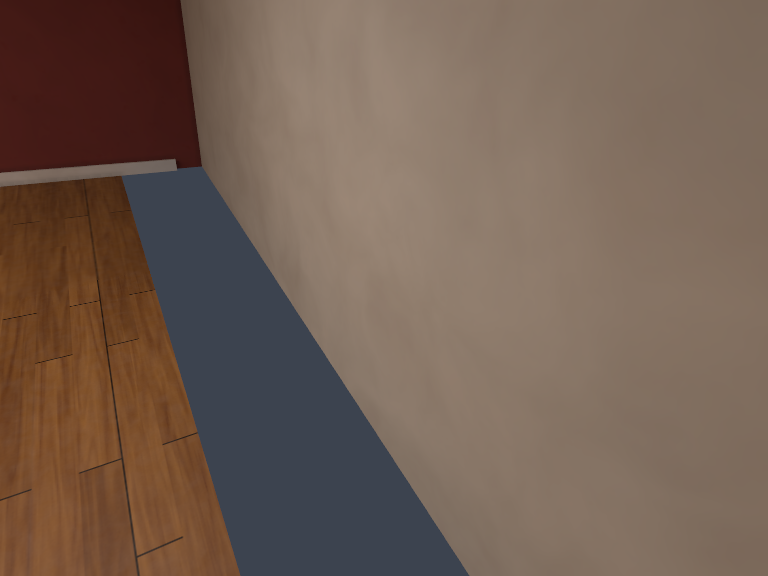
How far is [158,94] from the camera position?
3407 mm

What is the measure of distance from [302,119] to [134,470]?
1384 mm

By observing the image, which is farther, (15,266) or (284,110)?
(15,266)

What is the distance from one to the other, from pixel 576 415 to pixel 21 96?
148.96 inches

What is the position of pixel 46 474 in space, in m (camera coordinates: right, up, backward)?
(-1.117, -0.617, -1.531)

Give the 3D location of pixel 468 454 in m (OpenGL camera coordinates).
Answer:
(0.230, -0.453, -1.257)

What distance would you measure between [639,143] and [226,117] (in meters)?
2.60

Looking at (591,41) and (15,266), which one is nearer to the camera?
(591,41)

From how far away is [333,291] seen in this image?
1865 mm

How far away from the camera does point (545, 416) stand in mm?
968

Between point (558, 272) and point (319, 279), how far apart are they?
1.27 metres

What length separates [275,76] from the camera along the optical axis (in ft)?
6.27

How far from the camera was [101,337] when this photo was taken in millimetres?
2081

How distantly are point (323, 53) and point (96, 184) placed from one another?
2668mm

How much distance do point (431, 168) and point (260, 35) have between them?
4.292 ft

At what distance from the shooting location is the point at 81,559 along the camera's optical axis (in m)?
1.33

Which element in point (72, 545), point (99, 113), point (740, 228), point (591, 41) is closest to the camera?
point (740, 228)

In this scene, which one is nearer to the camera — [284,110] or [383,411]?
[383,411]

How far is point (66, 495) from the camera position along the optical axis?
1.48m

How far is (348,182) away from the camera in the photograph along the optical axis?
1535 millimetres

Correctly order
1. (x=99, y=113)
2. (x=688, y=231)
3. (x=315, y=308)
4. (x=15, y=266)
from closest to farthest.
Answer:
(x=688, y=231)
(x=315, y=308)
(x=15, y=266)
(x=99, y=113)

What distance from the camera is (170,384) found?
1.90 metres

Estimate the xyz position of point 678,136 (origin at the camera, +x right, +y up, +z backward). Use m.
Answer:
(0.401, 0.206, -0.630)
